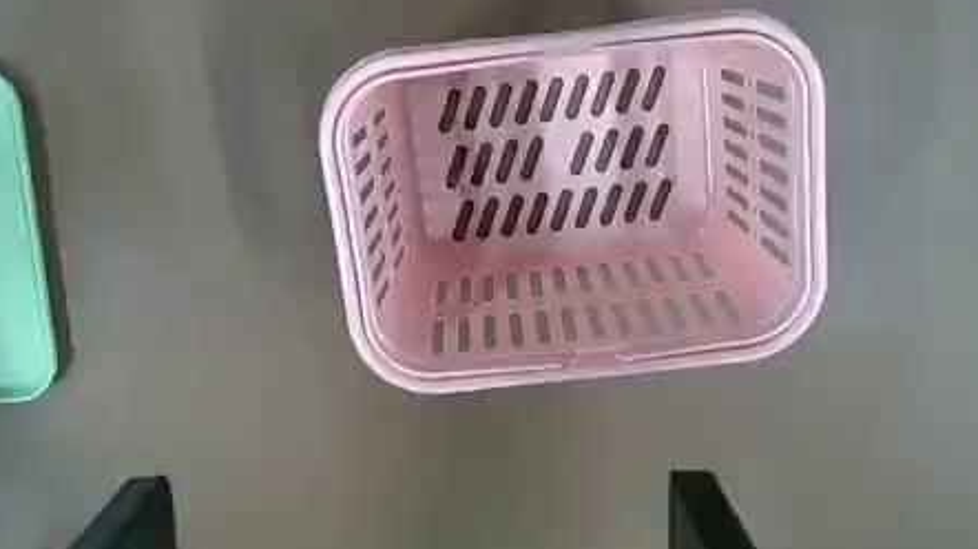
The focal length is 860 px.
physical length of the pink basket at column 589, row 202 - 0.273 m
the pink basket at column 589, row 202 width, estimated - 0.192 m
